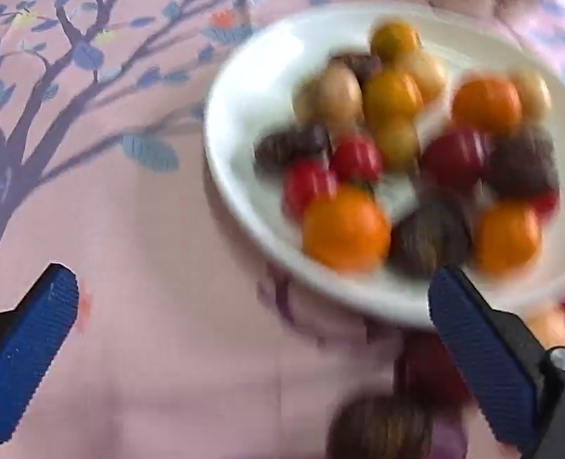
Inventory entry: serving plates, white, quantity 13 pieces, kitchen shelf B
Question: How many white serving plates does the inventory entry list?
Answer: 13 pieces

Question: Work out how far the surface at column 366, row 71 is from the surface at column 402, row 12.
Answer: Approximately 8.6 cm.

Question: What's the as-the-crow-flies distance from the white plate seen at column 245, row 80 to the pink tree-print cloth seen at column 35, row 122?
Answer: Approximately 16.1 cm.

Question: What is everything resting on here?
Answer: It is all resting on a pink cloth with a printed tree design.

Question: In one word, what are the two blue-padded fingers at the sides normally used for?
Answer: Gripping

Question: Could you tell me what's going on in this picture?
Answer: A white plate holds a mix of small, round fruit-like items in orange, red, tan and dark brown, with a few more lying near the bottom right. It sits on a pink cloth printed with a tree. Two blue gripper fingers reach in from the sides, and the picture is somewhat blurry.

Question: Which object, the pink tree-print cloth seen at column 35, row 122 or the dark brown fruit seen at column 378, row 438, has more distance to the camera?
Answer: The pink tree-print cloth.

